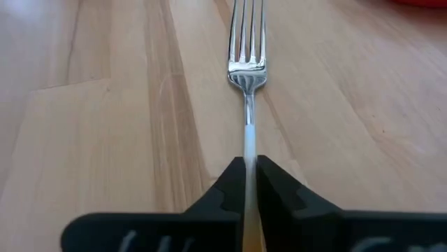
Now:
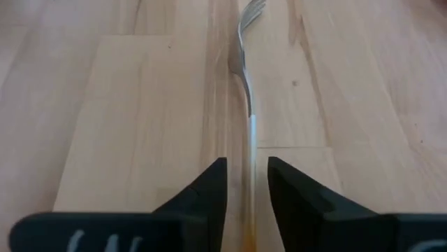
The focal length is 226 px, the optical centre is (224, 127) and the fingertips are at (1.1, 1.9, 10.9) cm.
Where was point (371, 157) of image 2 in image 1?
[337, 158]
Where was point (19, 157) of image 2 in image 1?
out of view
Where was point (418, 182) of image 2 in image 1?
[391, 172]
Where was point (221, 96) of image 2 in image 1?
[169, 130]
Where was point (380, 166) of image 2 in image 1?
[348, 165]
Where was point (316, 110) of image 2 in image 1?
[273, 124]
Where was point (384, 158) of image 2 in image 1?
[351, 156]
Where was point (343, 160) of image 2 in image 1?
[311, 169]
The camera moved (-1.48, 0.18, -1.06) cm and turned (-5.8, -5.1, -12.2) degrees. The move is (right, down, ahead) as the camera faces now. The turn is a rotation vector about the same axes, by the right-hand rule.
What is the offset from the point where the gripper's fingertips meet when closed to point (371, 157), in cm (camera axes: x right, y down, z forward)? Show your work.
Same point in image 1: (337, 158)
Lens distortion: small
Without the rotation = (337, 158) rotated by (5.8, 5.1, 12.2) degrees = (354, 162)
Shift in x = 354 - 371 = -17 px
Pixels from centre = 354 - 224 = 130 px
Depth = (focal length × move right - pixels from centre × move ahead) / shift = (226 × (-1.48) - 130 × (-1.06)) / (-17) = (-334.48 - (-137.8)) / (-17) = -196.68 / (-17) = 11.6 cm
Right of the camera = (x - centre x) × depth / focal length = (371 - 224) × 11.6 / 226 = 7.5 cm
Down from the camera = (y - centre y) × depth / focal length = (157 - 127) × 11.6 / 226 = 1.5 cm
Offset = (right, down, depth) - fingertips = (7.5, 1.5, 11.6) - (1.1, 1.9, 10.9) = (6.4, -0.4, 0.7) cm
Between the fingers? no
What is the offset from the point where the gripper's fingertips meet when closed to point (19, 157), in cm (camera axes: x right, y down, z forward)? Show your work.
Same point in image 1: out of view, so can't triangulate
Estimated depth ≈ 11.0 cm
Right of the camera = (x - centre x) × depth / focal length = (19 - 224) × 11.0 / 226 = -10.0 cm
Down from the camera = (y - centre y) × depth / focal length = (157 - 127) × 11.0 / 226 = 1.5 cm
Offset = (right, down, depth) - fingertips = (-10.0, 1.5, 11.0) - (1.1, 1.9, 10.9) = (-11.1, -0.4, 0.1) cm
Between the fingers? no
